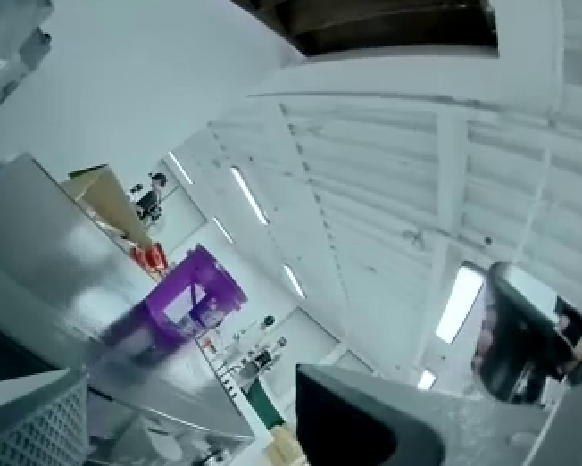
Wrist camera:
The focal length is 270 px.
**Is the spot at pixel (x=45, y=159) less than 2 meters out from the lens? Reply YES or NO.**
YES

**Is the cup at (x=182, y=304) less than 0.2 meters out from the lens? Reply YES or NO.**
NO

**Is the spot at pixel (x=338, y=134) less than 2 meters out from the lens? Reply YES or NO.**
NO

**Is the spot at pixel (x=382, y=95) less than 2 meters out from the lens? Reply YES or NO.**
YES

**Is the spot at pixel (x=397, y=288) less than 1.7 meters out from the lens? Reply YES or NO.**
NO

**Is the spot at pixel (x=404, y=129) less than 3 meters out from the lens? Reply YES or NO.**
YES

